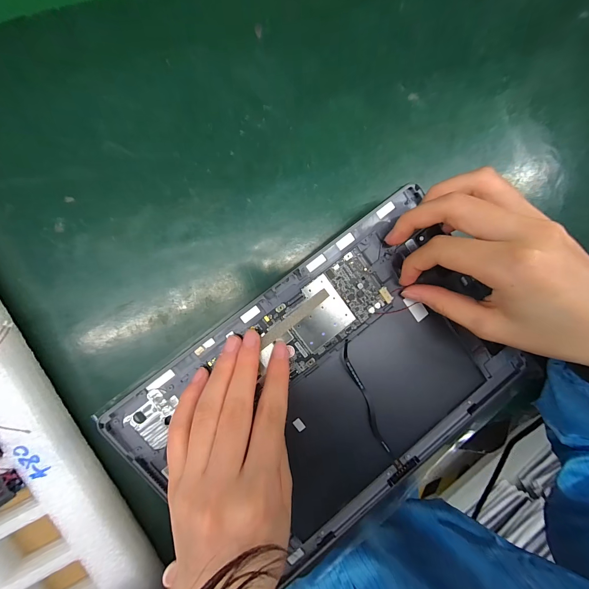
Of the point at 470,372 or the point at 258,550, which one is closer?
the point at 258,550

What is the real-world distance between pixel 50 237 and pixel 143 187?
0.228 ft

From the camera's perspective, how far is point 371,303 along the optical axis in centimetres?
18.9

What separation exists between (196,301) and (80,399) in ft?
0.342

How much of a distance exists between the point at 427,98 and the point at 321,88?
3.38 inches

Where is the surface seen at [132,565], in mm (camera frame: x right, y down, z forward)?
(-104, 174, 177)

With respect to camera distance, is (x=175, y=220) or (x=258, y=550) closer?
(x=258, y=550)

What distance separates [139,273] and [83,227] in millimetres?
47

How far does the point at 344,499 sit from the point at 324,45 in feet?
1.084

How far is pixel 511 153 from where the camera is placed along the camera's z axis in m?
0.227

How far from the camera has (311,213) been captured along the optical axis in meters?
0.208

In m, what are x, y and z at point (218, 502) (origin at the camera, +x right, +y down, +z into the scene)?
(-0.035, 0.095, 0.126)

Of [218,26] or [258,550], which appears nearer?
[258,550]

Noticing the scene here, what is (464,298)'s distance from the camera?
6.60 inches

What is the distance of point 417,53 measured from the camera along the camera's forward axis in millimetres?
216

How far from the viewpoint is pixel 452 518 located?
0.705ft

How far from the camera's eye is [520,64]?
227 millimetres

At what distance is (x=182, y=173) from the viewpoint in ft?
0.644

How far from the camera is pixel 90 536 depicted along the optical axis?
0.560 feet

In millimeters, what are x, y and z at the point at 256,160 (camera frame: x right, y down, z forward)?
(-28, -98, 202)

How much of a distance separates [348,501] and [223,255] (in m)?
0.199
